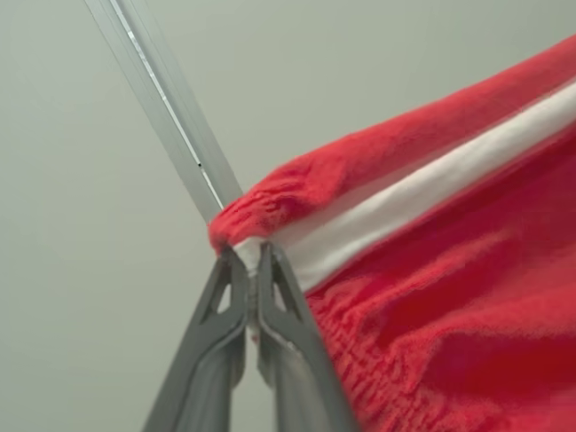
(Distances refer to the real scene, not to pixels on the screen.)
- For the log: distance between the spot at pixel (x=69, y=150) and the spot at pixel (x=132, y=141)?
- Approx. 8.8 centimeters.
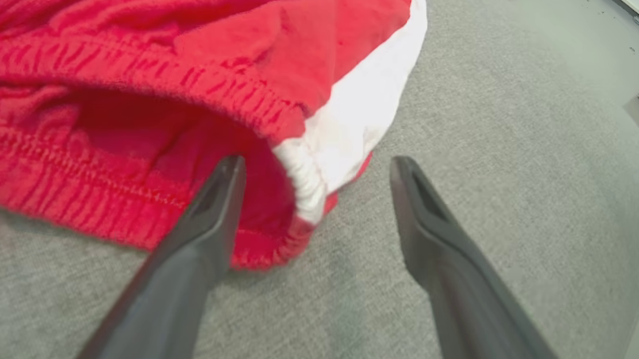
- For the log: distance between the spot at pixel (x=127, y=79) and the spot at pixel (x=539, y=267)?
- Approx. 19.7 centimeters.
